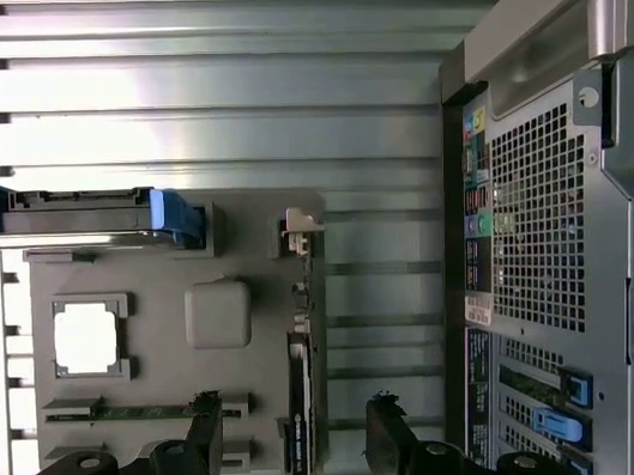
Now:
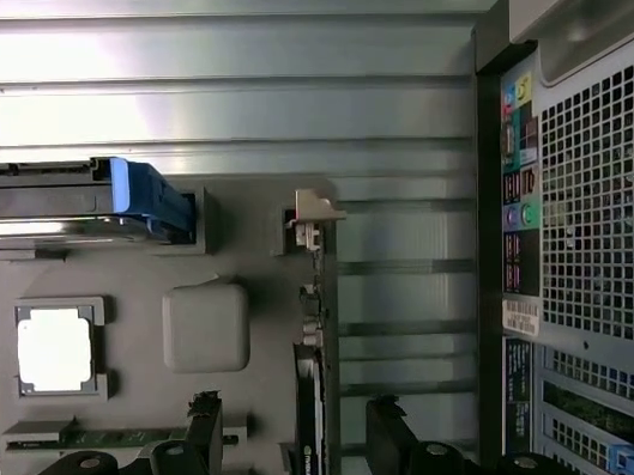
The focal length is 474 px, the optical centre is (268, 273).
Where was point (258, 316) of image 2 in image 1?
[258, 308]
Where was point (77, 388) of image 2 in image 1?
[104, 370]
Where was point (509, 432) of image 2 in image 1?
[471, 408]
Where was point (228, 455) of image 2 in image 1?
[231, 428]
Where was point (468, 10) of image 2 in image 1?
[436, 49]
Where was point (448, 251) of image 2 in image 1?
[420, 255]
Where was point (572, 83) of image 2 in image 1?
[515, 117]
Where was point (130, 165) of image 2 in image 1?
[164, 194]
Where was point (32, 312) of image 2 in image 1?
[67, 306]
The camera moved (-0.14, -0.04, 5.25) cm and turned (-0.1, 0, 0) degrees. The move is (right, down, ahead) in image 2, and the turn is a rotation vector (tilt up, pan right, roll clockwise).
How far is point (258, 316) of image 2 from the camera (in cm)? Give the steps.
In image 1: (258, 308)
Lens distortion: small
With the camera's turn undone = (258, 308) rotated by (0.1, 0, 0) degrees = (258, 307)
Parallax in y = 307 - 316 = -9 px, too small to triangulate
Depth by eye ≈ 30.0 cm
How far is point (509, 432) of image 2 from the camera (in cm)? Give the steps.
In image 1: (471, 408)
Lens distortion: small
With the camera's turn undone = (471, 408) rotated by (0.1, 0, 0) degrees = (471, 407)
Parallax in x = 471 - 509 = -38 px
Pixels from centre = 471 - 268 = 203 px
Depth = (focal length × move right - pixels from centre × move ahead) / parallax = (474 × (-0.14) - 203 × 5.25) / (-38) = (-66.36 - 1065.75) / (-38) = -1132.11 / (-38) = 29.8 cm
